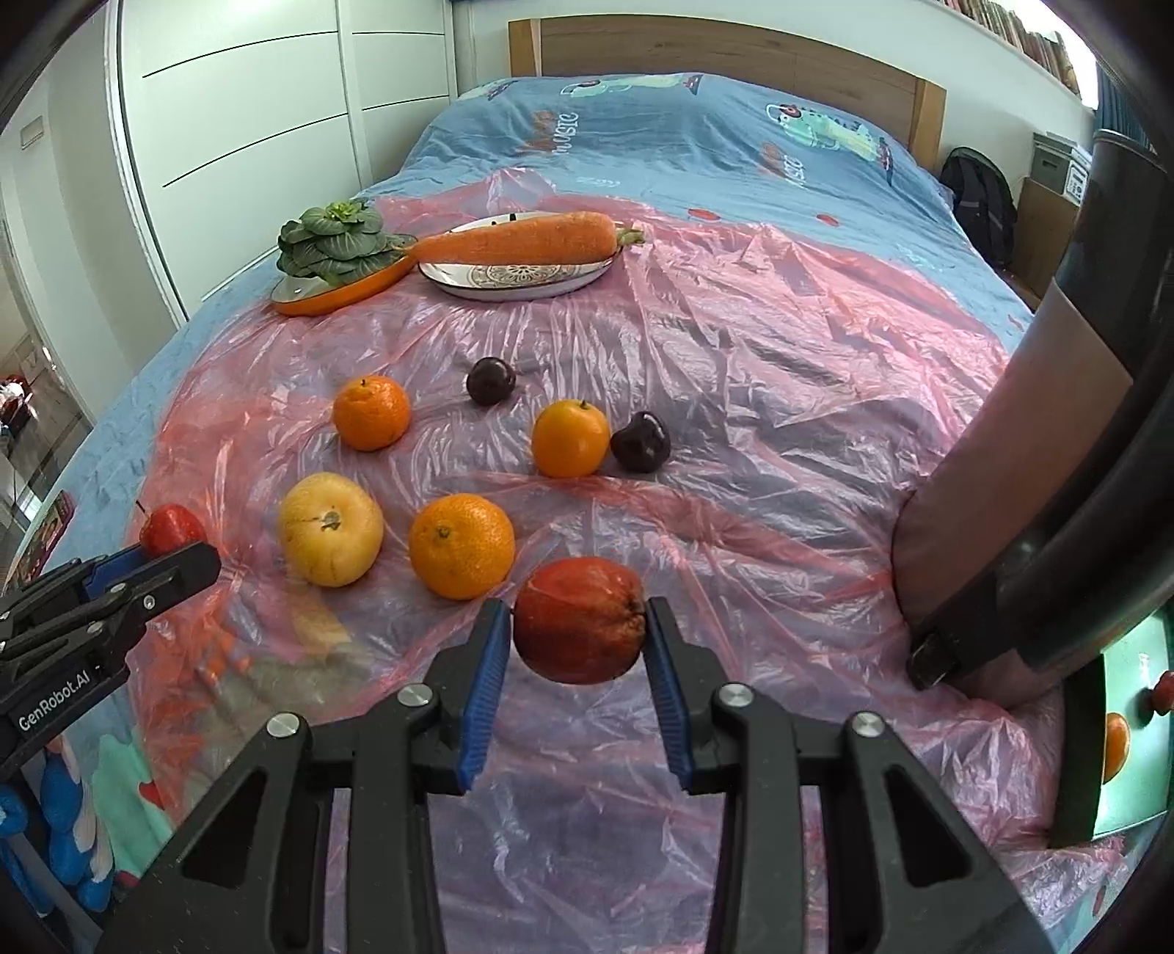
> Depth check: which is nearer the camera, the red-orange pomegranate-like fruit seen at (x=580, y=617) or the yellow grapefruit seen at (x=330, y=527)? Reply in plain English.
For the red-orange pomegranate-like fruit seen at (x=580, y=617) versus the yellow grapefruit seen at (x=330, y=527), closer to the camera is the red-orange pomegranate-like fruit.
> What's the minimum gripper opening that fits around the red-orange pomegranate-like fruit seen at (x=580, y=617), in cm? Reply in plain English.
To fit around the red-orange pomegranate-like fruit seen at (x=580, y=617), the fingers should spread 3.3 centimetres.
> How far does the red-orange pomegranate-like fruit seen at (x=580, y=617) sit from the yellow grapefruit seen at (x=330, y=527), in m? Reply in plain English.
The distance separating the yellow grapefruit seen at (x=330, y=527) and the red-orange pomegranate-like fruit seen at (x=580, y=617) is roughly 0.131 metres.
